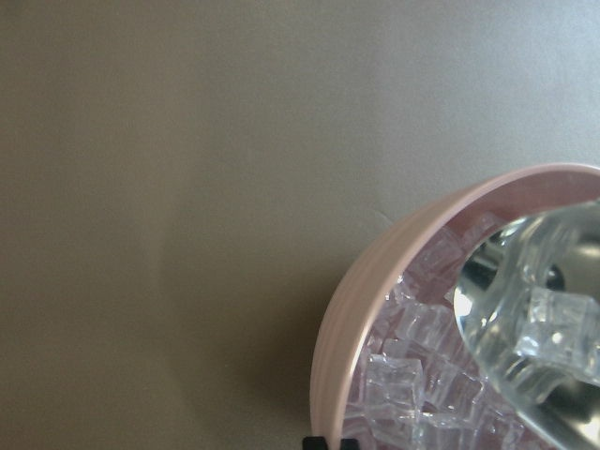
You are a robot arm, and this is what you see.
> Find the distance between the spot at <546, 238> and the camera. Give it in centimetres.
22.2 cm
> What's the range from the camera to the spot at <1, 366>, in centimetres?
19.4 cm
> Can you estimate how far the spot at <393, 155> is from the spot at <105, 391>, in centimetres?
19.8 cm
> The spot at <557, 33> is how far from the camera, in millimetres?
303 mm
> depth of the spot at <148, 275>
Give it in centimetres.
21.4 cm
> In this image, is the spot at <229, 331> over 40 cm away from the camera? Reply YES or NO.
NO
